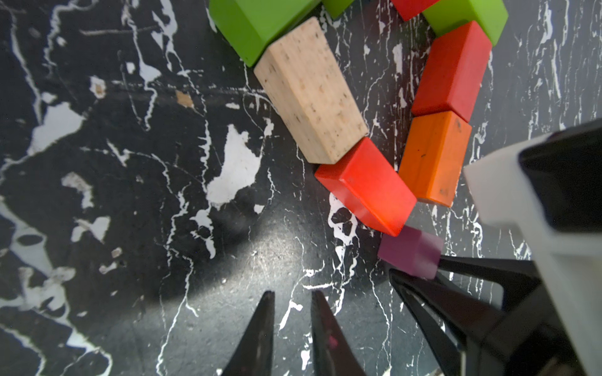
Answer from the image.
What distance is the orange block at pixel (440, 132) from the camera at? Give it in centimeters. I'd estimate 14.3 centimeters.
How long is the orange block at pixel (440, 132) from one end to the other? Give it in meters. It measures roughly 0.060 meters.
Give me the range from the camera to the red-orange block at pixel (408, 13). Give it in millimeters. I'd say 149 millimeters.
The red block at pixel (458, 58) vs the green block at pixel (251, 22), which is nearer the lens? I'd say the green block.
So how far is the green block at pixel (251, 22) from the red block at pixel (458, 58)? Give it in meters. Around 0.142 meters, point to point.
